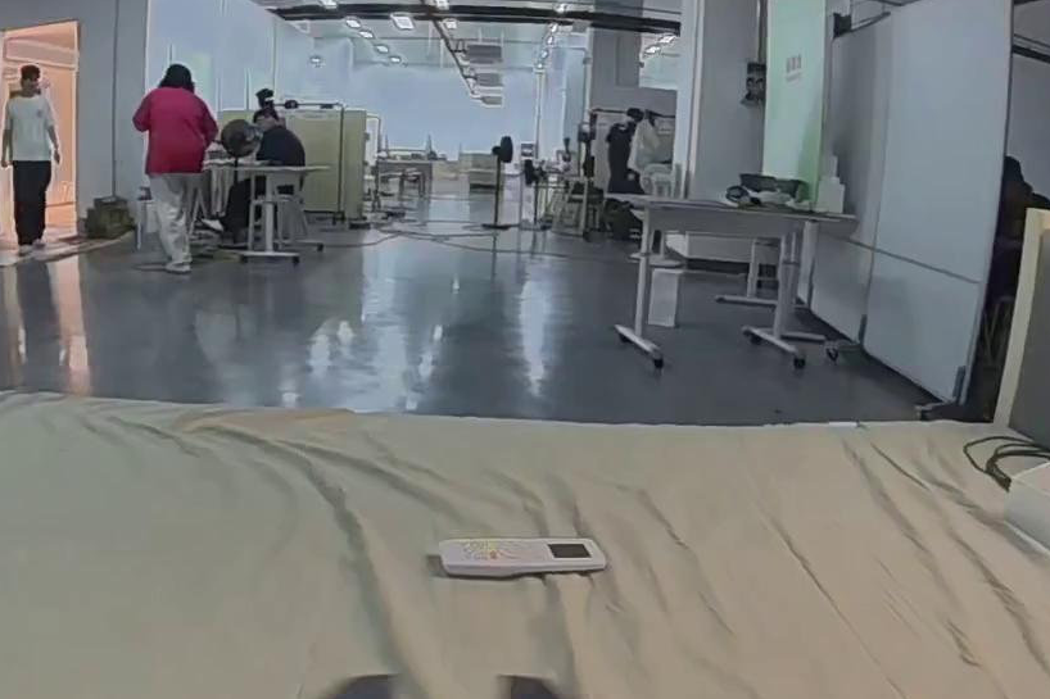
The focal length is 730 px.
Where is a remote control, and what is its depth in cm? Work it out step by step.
Location: (474, 553)
Endpoints: (439, 557), (605, 557)
Size in pixels = 605 - 439 = 166 px
Physical size: about 16.0 cm
Depth = focal length * physical size / size in pixels = 730 * 16.0 / 166 = 70.4 cm
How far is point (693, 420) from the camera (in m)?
2.539
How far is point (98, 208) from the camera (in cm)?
624.7
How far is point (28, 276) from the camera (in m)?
4.834
